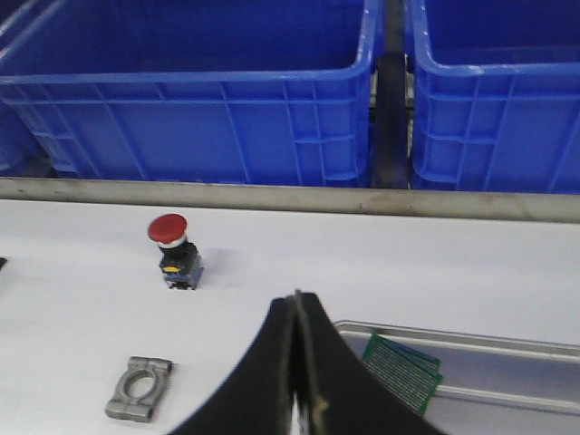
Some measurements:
### Can you estimate how far pixel x=166, y=412 is from pixel x=423, y=230?
[A] 0.317 m
[B] 0.183 m
[A]

### Tell me how far into the scene pixel x=166, y=412 sits, measured from the camera.
[A] 0.368 m
[B] 0.609 m
[C] 0.222 m
[A]

### Which has more distance from the camera: pixel x=189, y=32 or pixel x=41, y=212?
[A] pixel x=189, y=32
[B] pixel x=41, y=212
[A]

### How much is the distance from pixel x=189, y=32 to pixel x=41, y=212?
[A] 0.244 m
[B] 0.162 m
[C] 0.366 m
[D] 0.108 m
[C]

### Camera distance of pixel x=574, y=305?
[A] 0.132 m
[B] 0.713 m
[C] 0.406 m
[D] 0.232 m
[C]

